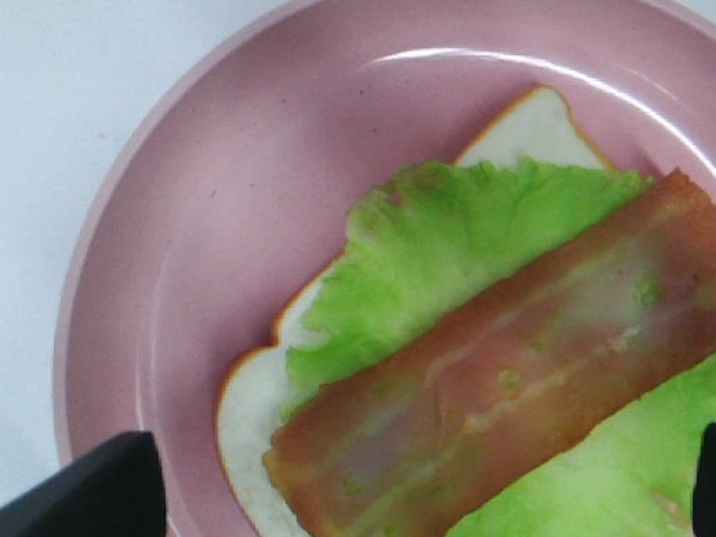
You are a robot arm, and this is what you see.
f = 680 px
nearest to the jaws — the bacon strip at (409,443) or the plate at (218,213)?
bacon strip
